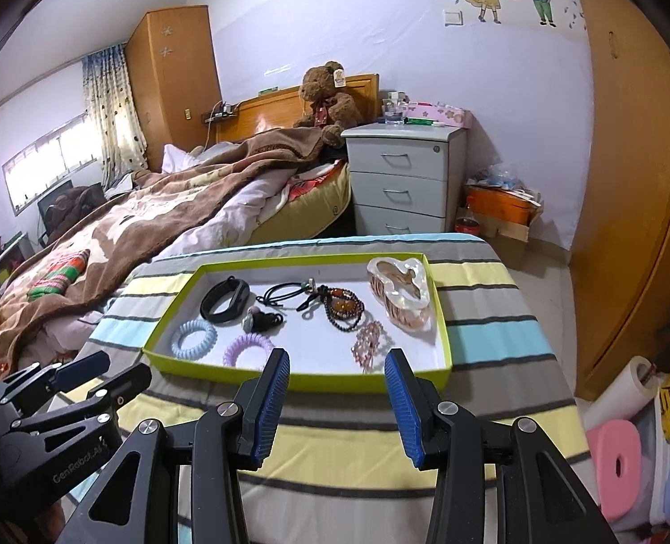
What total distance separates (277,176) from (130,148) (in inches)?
85.37

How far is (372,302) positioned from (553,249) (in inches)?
51.92

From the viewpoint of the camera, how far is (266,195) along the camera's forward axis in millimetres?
837

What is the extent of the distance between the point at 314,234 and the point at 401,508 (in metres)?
0.927

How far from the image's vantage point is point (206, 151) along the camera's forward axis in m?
1.683

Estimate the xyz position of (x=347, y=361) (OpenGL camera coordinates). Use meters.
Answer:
(0.011, -0.075, -0.223)

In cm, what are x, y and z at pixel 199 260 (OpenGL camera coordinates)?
(-21.7, 2.0, -40.4)

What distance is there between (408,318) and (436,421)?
0.528ft

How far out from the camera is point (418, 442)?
0.065 meters

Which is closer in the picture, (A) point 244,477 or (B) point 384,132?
(A) point 244,477

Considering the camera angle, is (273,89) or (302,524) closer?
(302,524)

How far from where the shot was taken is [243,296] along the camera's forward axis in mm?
293

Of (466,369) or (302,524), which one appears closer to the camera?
(302,524)

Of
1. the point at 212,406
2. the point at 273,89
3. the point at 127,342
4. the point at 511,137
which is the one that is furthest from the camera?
the point at 273,89

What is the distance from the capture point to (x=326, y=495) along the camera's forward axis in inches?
5.28

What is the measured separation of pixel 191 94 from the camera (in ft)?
5.321

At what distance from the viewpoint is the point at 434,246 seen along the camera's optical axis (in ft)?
1.161

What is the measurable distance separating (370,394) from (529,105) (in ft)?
4.342

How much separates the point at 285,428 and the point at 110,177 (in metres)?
2.816

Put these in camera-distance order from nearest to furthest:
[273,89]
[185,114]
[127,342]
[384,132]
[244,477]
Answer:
[244,477] → [127,342] → [384,132] → [273,89] → [185,114]

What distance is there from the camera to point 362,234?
1161mm

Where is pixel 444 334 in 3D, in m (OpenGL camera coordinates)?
(0.085, -0.047, -0.196)

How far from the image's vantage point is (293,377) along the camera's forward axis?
0.187m
